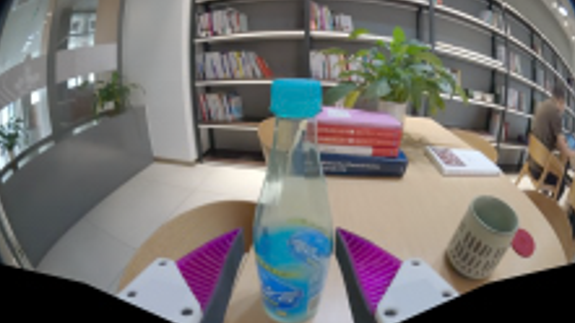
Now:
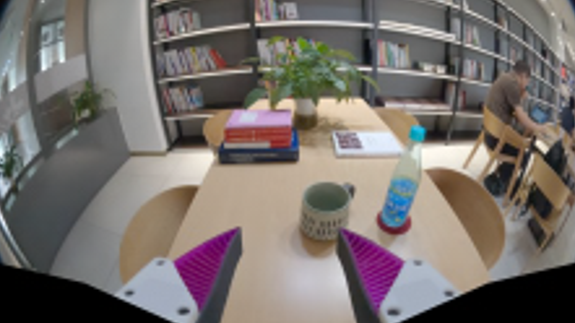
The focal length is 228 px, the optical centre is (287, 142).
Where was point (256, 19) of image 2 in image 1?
[310, 27]
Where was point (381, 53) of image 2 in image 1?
hidden
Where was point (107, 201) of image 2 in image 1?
[120, 205]
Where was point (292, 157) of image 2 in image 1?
[397, 171]
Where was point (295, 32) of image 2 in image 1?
[349, 46]
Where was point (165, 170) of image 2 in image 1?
[191, 182]
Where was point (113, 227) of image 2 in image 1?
[122, 235]
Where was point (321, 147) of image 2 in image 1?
[419, 163]
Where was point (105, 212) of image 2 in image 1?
[115, 216]
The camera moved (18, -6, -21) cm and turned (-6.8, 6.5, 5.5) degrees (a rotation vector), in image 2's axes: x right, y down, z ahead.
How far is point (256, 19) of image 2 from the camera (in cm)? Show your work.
Same point in image 1: (310, 27)
Lens distortion: too large to triangulate
Depth by eye ≈ 182.1 cm
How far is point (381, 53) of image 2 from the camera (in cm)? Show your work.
Same point in image 1: hidden, so can't triangulate
Depth by eye ≈ 195.1 cm
